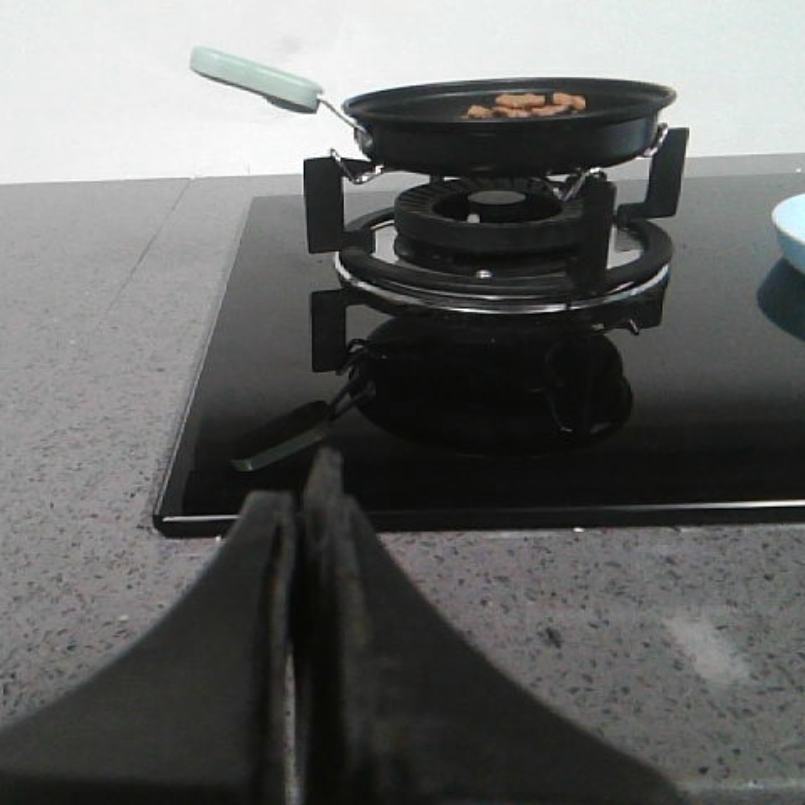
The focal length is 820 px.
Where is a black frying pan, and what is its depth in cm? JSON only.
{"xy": [415, 138], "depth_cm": 37.3}
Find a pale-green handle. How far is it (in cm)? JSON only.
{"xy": [296, 93], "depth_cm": 39.0}
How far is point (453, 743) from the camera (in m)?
0.061
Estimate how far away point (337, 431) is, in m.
0.294
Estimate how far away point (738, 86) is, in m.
0.680
